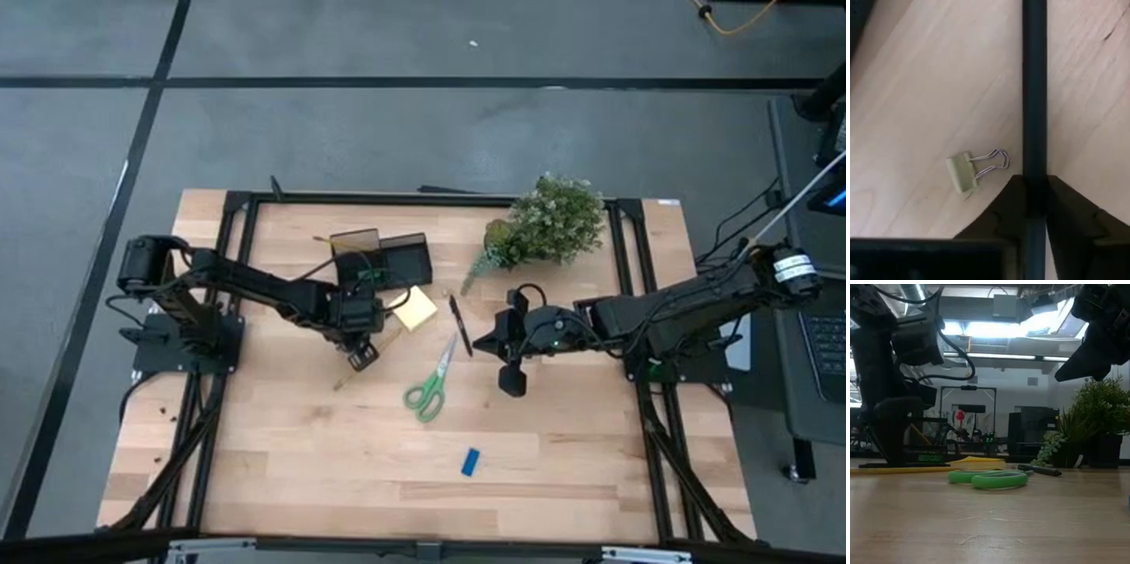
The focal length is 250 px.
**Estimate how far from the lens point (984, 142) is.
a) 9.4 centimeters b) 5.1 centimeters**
a

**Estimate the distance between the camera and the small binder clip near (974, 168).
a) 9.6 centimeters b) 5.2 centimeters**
a

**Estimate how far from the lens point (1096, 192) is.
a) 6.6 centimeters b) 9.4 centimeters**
b

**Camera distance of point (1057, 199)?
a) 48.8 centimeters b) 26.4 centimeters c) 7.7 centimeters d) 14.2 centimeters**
c

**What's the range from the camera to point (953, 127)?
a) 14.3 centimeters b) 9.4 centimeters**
b

